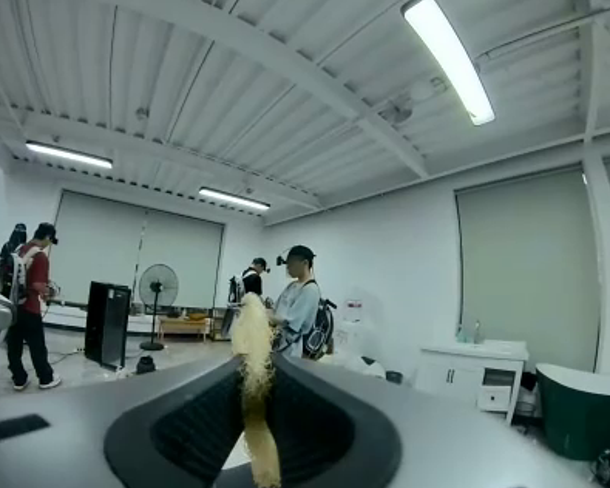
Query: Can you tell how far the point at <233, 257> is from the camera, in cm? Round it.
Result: 505 cm
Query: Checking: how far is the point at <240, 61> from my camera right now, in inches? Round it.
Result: 59 in
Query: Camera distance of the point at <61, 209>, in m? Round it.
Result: 2.95 m
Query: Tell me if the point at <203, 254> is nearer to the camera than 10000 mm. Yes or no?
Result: Yes
